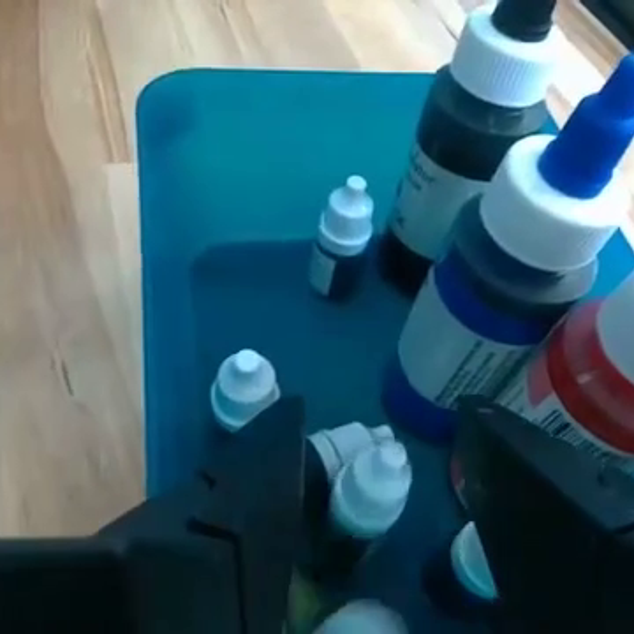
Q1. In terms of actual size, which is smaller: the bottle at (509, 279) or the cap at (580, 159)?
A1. the cap

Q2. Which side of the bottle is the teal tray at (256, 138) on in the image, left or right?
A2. left

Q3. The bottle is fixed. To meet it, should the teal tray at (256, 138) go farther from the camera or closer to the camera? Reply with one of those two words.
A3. closer

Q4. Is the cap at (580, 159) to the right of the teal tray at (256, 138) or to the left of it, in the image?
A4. right

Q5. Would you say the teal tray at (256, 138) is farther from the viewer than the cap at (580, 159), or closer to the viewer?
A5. farther

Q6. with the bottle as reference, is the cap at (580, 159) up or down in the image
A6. up

